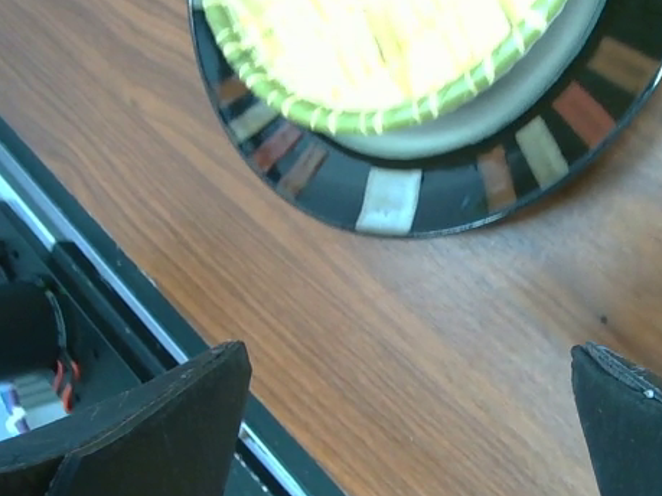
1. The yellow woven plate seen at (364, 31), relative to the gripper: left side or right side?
left
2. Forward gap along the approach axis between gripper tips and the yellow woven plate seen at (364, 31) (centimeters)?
13.3cm
